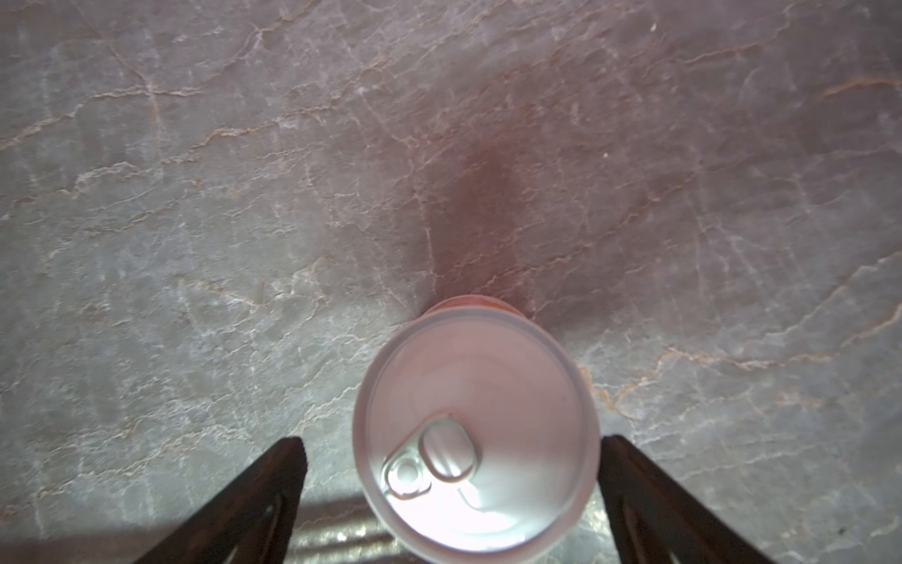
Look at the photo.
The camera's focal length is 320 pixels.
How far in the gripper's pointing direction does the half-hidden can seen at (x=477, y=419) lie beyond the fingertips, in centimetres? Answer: Approx. 0.7 cm.
